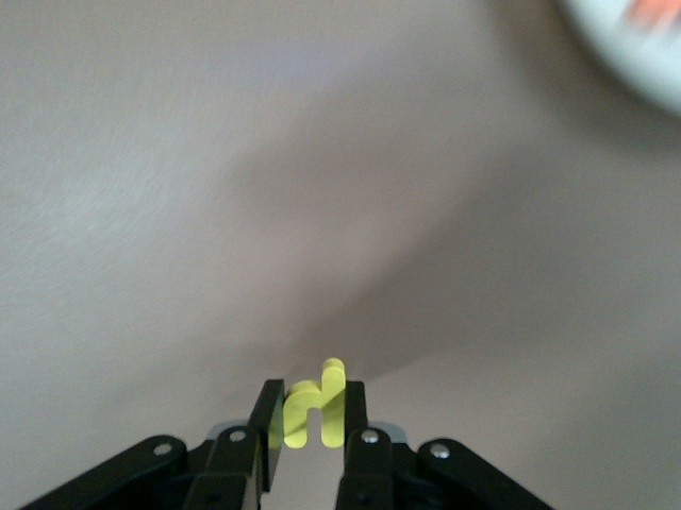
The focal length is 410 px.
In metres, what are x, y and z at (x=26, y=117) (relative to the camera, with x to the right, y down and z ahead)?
(-0.121, -0.053, 0.155)

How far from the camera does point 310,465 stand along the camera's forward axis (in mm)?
201

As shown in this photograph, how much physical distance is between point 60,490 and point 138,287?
0.091 m

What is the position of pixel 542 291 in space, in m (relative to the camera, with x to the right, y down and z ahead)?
(0.094, 0.017, 0.193)

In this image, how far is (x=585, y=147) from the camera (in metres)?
0.180

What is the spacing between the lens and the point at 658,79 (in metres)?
0.165

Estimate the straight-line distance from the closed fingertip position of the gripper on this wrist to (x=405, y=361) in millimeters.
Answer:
51

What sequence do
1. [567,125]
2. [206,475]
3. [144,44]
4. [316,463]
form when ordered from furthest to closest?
1. [316,463]
2. [567,125]
3. [144,44]
4. [206,475]

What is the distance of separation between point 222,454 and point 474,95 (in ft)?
0.526

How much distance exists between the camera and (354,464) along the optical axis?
0.341 ft

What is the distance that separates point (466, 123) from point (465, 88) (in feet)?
0.046

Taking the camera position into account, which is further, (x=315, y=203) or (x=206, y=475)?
(x=315, y=203)

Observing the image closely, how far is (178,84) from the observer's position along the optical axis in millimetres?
158

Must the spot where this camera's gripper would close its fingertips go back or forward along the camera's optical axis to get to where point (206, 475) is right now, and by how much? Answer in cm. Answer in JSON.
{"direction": "back", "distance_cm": 6.8}

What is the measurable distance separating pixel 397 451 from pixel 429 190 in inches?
4.17

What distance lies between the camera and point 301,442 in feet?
0.526

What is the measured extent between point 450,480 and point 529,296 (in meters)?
0.119

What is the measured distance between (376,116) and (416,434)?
151 mm

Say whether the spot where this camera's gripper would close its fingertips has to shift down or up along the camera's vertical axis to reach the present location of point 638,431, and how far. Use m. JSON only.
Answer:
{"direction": "down", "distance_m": 0.033}

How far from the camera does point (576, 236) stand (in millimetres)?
189

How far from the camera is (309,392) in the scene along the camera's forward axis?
0.501ft

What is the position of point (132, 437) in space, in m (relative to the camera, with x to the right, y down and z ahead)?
(-0.097, 0.083, 0.188)

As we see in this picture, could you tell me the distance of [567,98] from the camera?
17.4 centimetres

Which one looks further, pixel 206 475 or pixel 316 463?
pixel 316 463

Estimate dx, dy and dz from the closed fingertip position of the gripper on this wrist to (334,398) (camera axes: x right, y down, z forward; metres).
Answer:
(0.008, -0.007, -0.013)

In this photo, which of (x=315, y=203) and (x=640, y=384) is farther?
(x=640, y=384)

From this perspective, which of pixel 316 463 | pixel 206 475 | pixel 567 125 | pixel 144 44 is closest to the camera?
pixel 206 475
